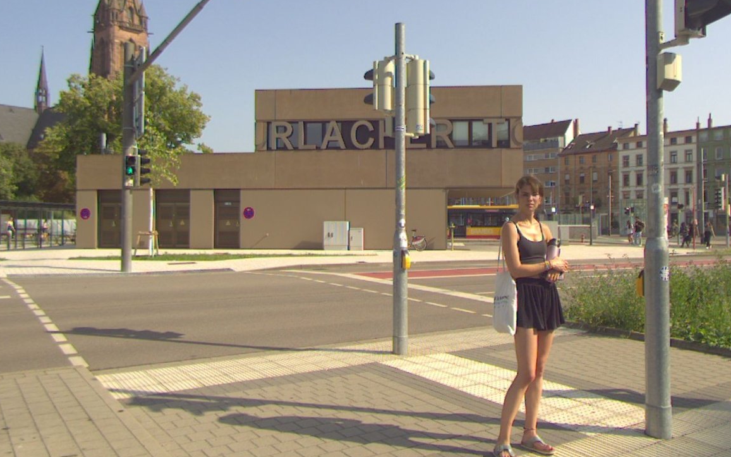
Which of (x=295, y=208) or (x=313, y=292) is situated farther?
(x=295, y=208)

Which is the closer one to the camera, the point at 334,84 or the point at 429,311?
the point at 429,311

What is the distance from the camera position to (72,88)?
77.4 m

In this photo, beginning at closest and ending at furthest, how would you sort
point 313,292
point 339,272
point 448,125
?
point 313,292, point 339,272, point 448,125

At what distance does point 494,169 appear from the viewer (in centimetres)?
2911

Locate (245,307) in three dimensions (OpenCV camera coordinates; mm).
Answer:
(-1864, 1180, 9780)

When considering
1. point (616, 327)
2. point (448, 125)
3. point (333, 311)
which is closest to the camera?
point (616, 327)

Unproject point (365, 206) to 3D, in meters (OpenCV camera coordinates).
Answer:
(0.02, -1.02, 29.78)

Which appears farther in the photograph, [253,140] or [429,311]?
[253,140]

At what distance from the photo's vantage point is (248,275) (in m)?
14.1

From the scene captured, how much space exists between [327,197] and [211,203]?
585 centimetres

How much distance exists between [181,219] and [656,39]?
2919cm

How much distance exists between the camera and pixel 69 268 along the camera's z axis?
16884 mm

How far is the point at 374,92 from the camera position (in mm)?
6909

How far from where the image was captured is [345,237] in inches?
1168

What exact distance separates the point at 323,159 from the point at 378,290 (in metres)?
18.7

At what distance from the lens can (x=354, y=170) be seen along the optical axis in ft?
97.9

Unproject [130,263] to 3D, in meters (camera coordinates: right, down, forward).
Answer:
(-6.82, 0.99, 18.27)

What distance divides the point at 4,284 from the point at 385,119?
8.84 metres

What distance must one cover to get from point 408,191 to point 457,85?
5366 millimetres

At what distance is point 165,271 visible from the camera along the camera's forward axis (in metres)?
16.4

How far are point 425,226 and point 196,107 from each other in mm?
53766

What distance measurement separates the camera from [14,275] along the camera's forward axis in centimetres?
1478
